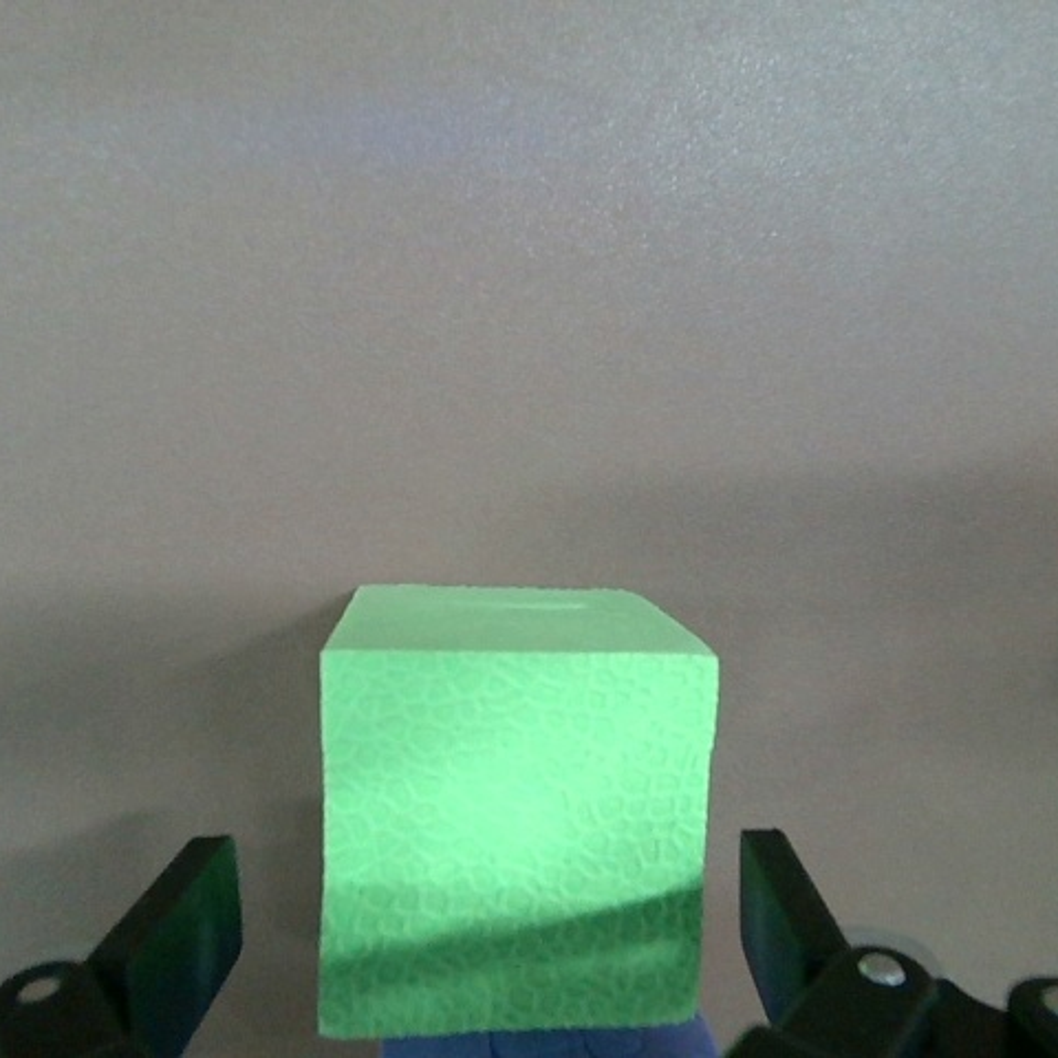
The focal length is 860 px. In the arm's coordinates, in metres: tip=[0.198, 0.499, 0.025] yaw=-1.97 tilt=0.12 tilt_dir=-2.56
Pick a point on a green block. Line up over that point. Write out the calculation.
Green block: at (512, 803)
Where the gripper would land: (493, 843)
Offset right in the image ≈ 0.002 m
Offset up in the image ≈ 0.024 m
Image right, in the arm's axes = (cos(yaw), sin(yaw)) = (cos(-1.97), sin(-1.97)) = (-0.389, -0.921)
Image up, in the arm's axes = (-sin(yaw), cos(yaw)) = (0.921, -0.389)
Move = offset right × image right + offset up × image up = 0.002 × (-0.389, -0.921) + 0.024 × (0.921, -0.389) = (0.021, -0.011) m
Target = tip + move = (0.198, 0.499) + (0.021, -0.011) = (0.219, 0.488) m
Length of the move = √(0.021² + (-0.011)²) = 0.024 m
Lined up before the move (within 0.02 m)? 0.024 ≥ 0.02, so no
